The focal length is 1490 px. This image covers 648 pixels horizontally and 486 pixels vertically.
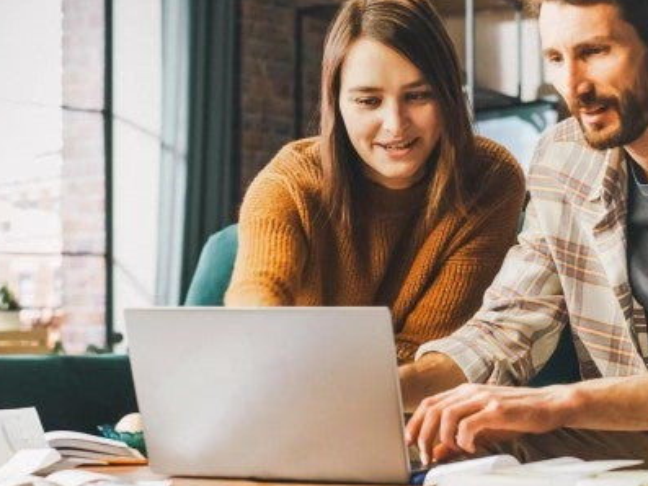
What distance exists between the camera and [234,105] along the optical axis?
18.9ft

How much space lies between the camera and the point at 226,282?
297 cm

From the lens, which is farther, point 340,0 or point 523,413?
point 340,0

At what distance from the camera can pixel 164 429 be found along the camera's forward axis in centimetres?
150

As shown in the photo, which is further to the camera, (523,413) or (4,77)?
(4,77)

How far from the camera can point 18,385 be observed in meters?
2.66

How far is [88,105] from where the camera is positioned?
18.5ft

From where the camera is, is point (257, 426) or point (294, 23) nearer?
point (257, 426)

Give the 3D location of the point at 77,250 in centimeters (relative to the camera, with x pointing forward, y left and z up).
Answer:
(560, 92, -3)

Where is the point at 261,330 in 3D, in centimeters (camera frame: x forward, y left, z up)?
(140, 6, -8)

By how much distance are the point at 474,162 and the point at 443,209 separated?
99mm

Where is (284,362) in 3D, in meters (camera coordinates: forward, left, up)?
(1.40, 0.04, -0.11)

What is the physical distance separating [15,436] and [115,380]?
3.63 feet

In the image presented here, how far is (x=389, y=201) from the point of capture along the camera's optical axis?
2328mm

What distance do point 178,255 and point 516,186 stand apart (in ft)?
10.0

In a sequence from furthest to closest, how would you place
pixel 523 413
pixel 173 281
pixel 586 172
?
1. pixel 173 281
2. pixel 586 172
3. pixel 523 413

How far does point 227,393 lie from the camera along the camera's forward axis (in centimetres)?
143

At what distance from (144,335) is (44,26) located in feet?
14.0

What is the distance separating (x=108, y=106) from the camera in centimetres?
568

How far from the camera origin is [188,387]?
145cm

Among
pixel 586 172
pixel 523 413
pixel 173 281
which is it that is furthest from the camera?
pixel 173 281

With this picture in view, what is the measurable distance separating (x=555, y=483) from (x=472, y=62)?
4.54 metres

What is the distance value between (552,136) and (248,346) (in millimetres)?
814
